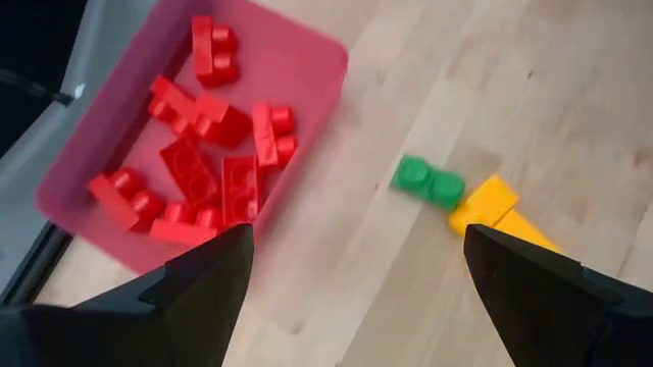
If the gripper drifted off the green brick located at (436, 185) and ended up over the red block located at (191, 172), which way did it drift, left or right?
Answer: Left.
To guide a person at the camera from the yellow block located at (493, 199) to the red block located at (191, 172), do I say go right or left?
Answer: Left.
